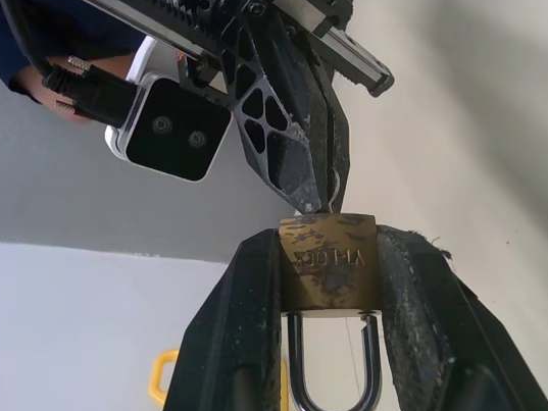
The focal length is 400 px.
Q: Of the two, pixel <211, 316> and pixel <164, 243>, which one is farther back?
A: pixel <164, 243>
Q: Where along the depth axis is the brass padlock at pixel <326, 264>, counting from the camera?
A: around 8.9cm
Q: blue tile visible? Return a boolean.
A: false
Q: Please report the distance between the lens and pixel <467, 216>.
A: around 22.0cm
